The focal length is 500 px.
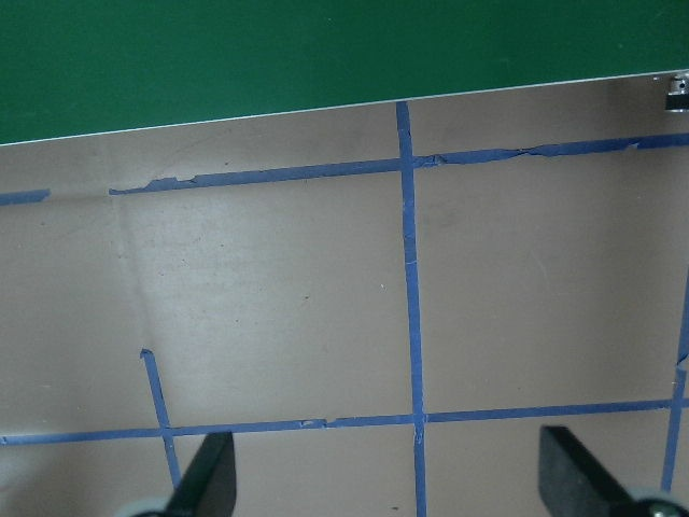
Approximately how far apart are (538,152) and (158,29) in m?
0.290

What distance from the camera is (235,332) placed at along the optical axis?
1.475ft

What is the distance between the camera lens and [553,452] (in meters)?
0.135

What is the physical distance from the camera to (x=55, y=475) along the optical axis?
50.2 cm

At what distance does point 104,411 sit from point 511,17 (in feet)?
1.576

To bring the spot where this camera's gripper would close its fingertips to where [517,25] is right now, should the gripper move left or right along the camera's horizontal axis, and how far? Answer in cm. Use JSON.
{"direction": "right", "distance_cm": 9.1}

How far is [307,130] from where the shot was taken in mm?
397

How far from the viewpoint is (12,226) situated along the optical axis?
0.428 m

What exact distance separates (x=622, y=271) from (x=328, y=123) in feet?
0.907

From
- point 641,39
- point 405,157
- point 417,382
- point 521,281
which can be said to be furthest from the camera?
point 417,382

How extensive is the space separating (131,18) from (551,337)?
40.8 cm

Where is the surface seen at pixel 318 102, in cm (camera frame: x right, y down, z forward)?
(-2.1, -9.8, 31.9)

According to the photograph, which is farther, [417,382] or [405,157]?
[417,382]

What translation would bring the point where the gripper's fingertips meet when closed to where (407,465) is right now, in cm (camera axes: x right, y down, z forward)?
(4.4, 14.5, 32.5)

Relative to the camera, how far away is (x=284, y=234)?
1.383 feet

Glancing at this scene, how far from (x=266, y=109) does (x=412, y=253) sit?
0.571ft

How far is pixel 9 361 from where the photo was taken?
0.466 m

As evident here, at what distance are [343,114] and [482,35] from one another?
124 millimetres

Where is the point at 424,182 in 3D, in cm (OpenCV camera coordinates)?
(6.0, -5.9, 40.5)

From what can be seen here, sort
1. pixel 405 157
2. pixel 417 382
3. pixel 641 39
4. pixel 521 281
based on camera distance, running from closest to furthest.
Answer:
1. pixel 641 39
2. pixel 405 157
3. pixel 521 281
4. pixel 417 382

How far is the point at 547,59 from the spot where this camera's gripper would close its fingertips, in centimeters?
25.9

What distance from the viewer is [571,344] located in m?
0.442

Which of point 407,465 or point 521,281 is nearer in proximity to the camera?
point 521,281

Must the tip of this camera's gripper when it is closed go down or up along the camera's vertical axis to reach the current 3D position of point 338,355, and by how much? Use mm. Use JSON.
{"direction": "down", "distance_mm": 32}

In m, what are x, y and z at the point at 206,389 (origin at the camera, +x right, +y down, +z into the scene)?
(-0.136, 0.126, 0.467)

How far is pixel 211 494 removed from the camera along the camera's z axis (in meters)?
0.121
